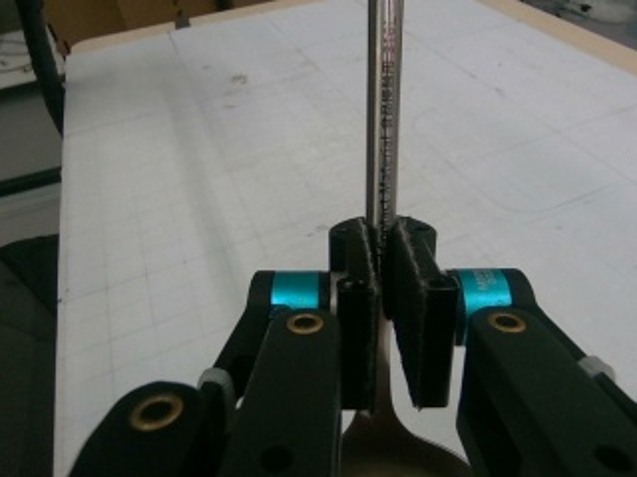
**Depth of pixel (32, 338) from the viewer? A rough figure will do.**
About 29 cm.

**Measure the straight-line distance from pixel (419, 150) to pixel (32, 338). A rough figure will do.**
About 30 cm.

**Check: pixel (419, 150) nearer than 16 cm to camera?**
No.

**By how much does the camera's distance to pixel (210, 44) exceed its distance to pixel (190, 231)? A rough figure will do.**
About 22 cm.

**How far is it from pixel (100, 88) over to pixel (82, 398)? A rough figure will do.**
About 36 cm.

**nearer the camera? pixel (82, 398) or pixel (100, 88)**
Pixel (82, 398).

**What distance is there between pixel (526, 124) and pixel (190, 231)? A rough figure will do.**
About 28 cm.

